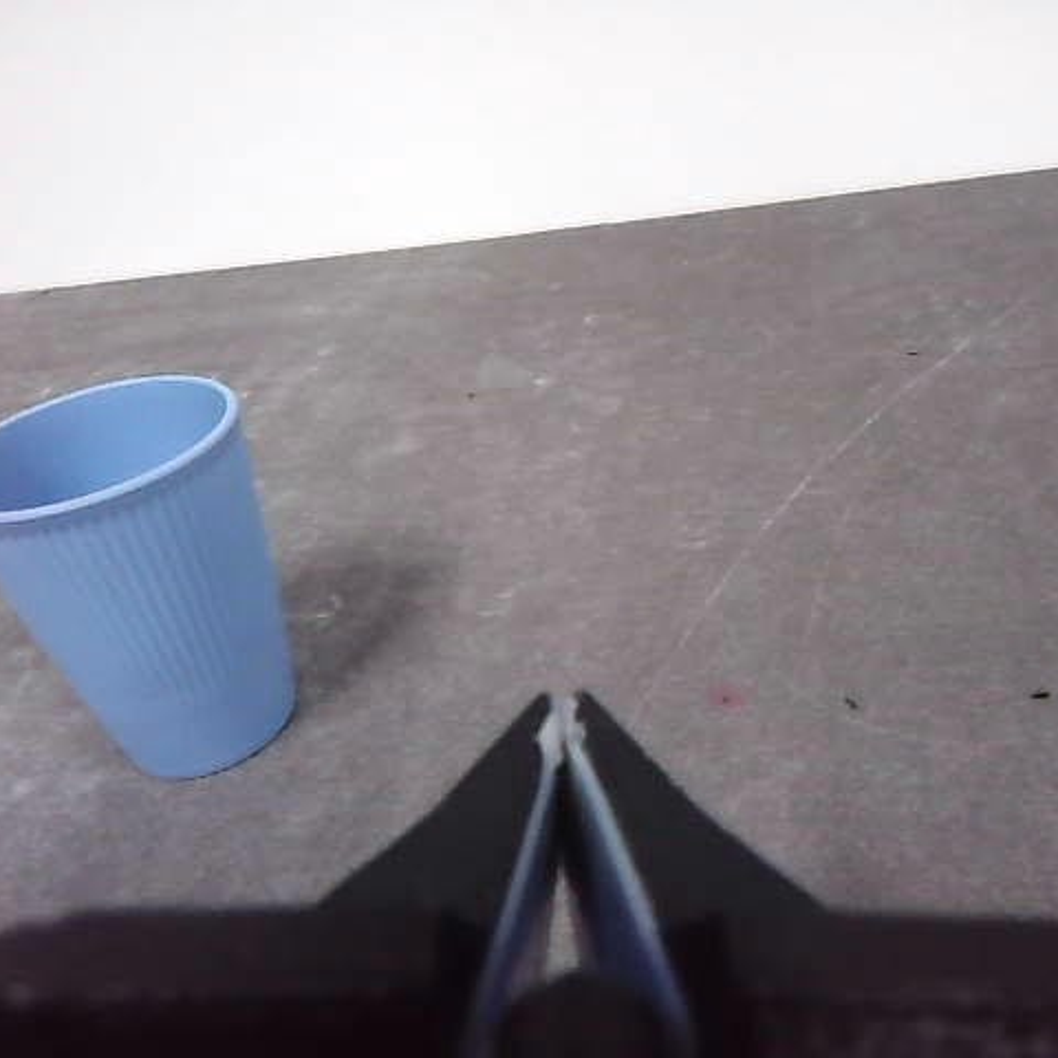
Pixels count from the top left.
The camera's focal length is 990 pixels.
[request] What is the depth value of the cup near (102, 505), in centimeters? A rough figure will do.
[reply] 25
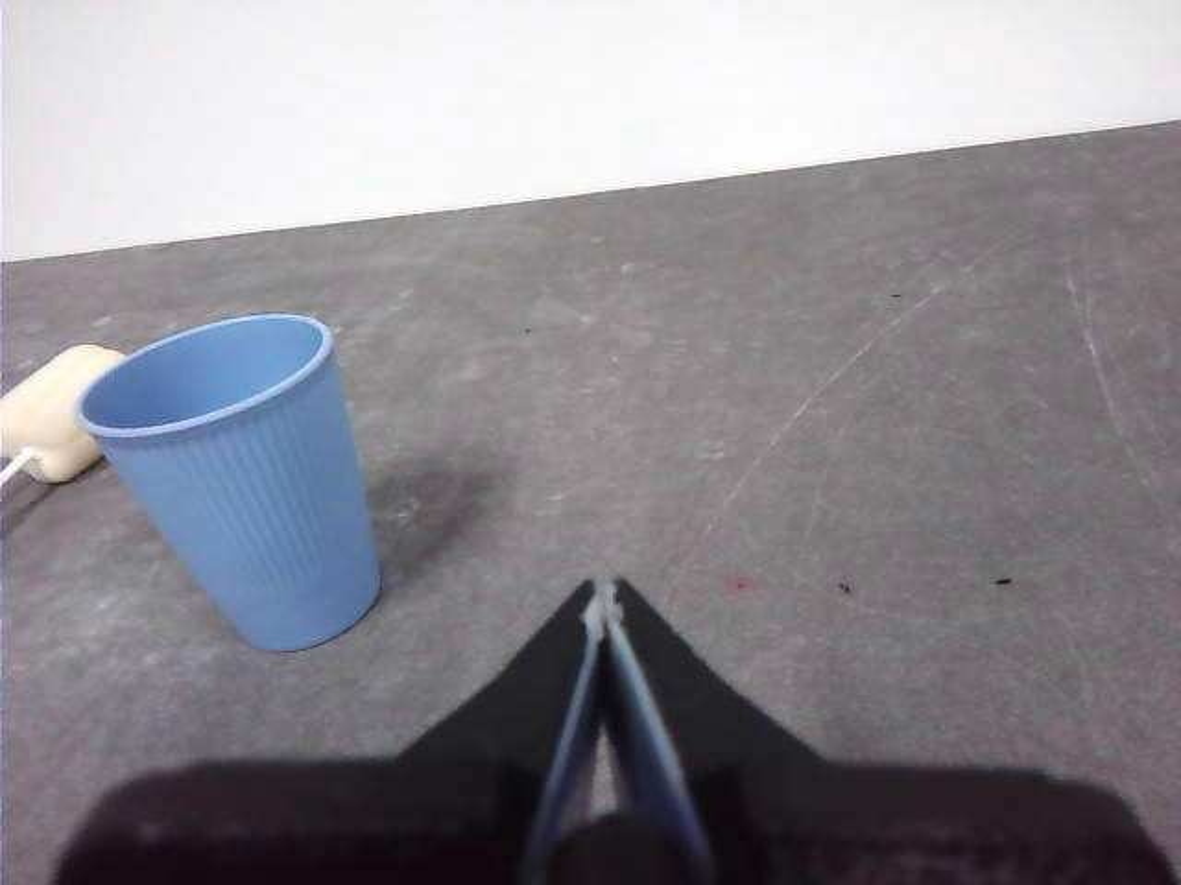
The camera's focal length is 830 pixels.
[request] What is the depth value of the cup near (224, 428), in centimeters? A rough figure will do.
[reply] 25
